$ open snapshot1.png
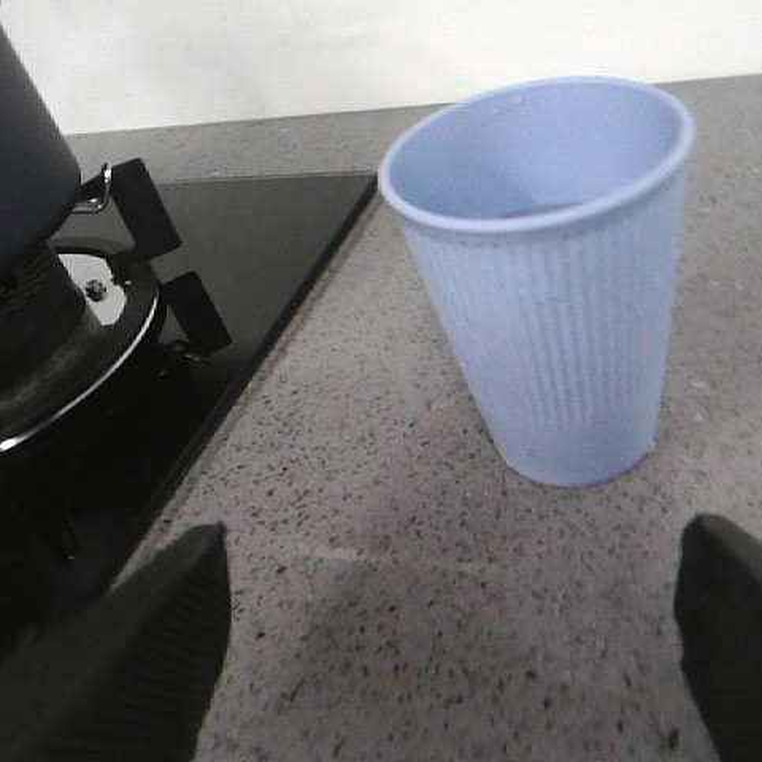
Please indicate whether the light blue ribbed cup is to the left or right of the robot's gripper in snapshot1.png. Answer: right
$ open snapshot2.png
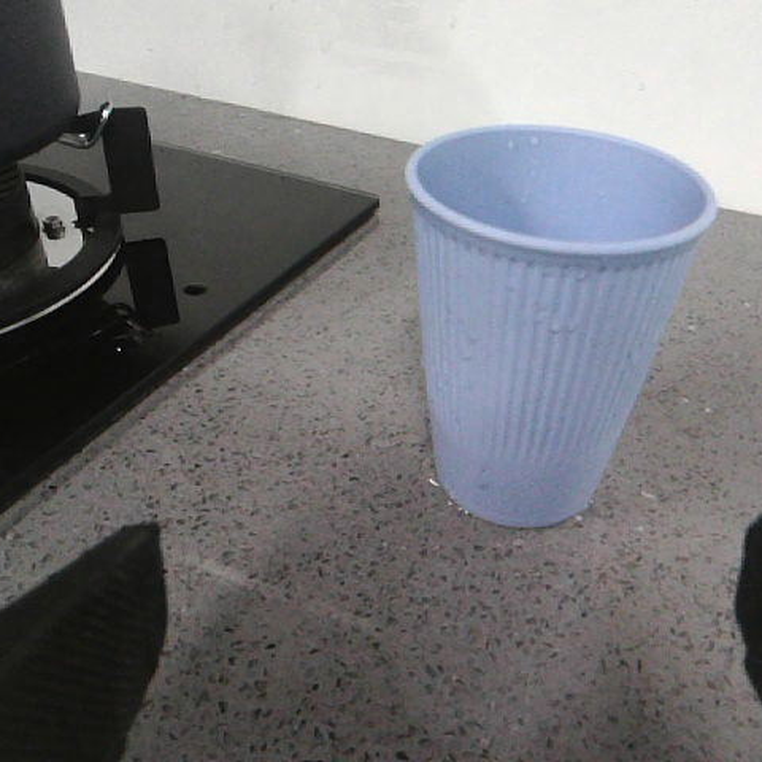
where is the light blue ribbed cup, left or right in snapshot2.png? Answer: right
